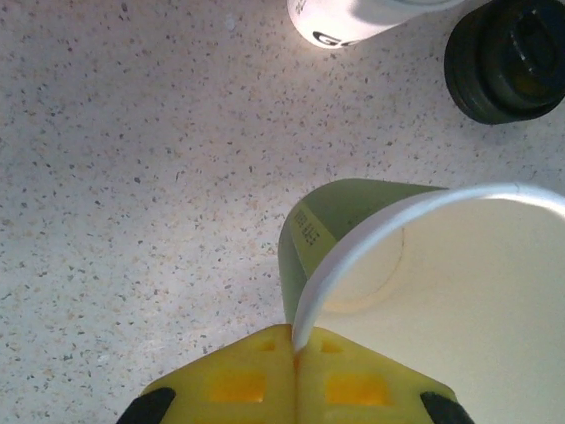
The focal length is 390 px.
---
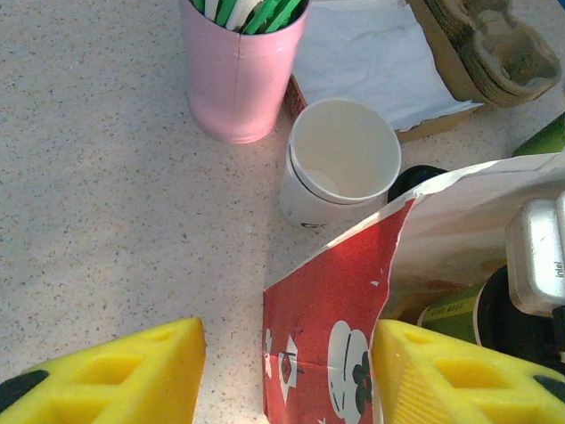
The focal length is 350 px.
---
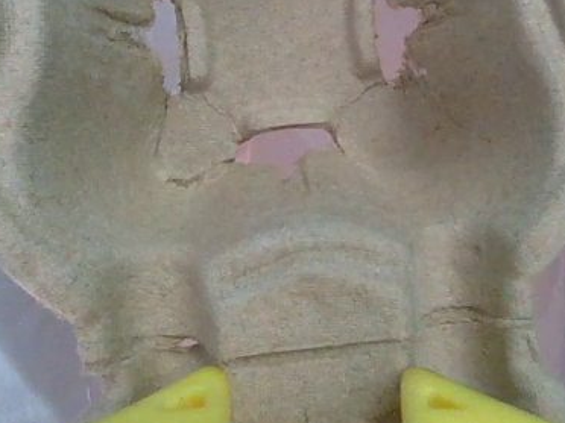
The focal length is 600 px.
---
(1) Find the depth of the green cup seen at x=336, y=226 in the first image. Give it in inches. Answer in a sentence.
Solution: Seen from the camera, the green cup seen at x=336, y=226 in the first image lies at a depth of 3.9 inches.
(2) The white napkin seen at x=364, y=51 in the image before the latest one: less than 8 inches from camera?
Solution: Nope
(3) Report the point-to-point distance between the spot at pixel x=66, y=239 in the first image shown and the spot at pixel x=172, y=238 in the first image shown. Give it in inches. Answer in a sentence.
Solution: The segment joining the spot at pixel x=66, y=239 in the first image shown and the spot at pixel x=172, y=238 in the first image shown has a length of 2.5 inches.
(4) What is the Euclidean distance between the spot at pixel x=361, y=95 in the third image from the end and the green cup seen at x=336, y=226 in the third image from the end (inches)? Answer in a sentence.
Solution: Taking depth into account, the spot at pixel x=361, y=95 in the third image from the end and the green cup seen at x=336, y=226 in the third image from the end are 7.9 inches apart.
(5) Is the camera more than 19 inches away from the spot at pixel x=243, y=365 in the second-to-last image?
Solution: Nope
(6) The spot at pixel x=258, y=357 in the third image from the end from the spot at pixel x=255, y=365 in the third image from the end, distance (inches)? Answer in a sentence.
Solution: Measured point to point, the spot at pixel x=258, y=357 in the third image from the end and the spot at pixel x=255, y=365 in the third image from the end are 0.1 inches apart.
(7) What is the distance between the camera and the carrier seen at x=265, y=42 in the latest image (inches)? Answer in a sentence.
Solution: Relative to the camera, the carrier seen at x=265, y=42 in the latest image sits at a depth of 4.7 inches.
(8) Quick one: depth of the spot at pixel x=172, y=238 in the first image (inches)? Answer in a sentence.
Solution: The spot at pixel x=172, y=238 in the first image lies at roughly 10.2 inches from the camera.
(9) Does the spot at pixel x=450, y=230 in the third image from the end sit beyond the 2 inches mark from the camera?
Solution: Yep
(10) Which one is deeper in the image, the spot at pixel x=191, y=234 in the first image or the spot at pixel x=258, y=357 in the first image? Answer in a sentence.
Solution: Of the spot at pixel x=258, y=357 in the first image and the spot at pixel x=191, y=234 in the first image, the camera is farther from the spot at pixel x=191, y=234 in the first image.
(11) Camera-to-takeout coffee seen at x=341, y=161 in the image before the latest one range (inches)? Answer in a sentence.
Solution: The takeout coffee seen at x=341, y=161 in the image before the latest one is at a depth of 13.1 inches.
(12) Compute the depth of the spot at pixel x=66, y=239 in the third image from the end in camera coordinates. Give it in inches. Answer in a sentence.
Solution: The camera is separated from the spot at pixel x=66, y=239 in the third image from the end by 9.6 inches.
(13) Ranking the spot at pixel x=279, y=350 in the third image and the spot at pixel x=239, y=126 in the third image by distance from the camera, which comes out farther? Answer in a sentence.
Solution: From the camera's viewpoint, the farther of the spot at pixel x=279, y=350 in the third image and the spot at pixel x=239, y=126 in the third image is the spot at pixel x=239, y=126 in the third image.
